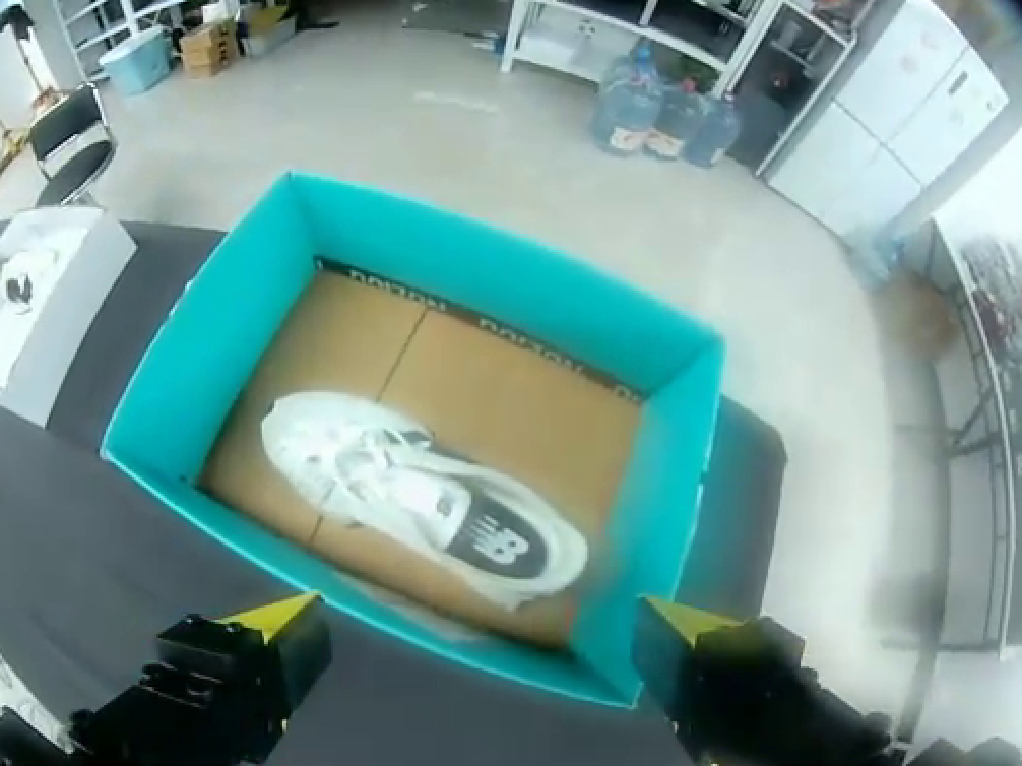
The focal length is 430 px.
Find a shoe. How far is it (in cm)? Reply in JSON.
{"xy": [358, 460], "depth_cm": 30.9}
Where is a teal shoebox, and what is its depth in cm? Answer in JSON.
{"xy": [573, 309], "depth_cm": 35.1}
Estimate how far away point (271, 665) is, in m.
0.075
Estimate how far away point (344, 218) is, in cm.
34.1
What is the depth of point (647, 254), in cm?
148.0
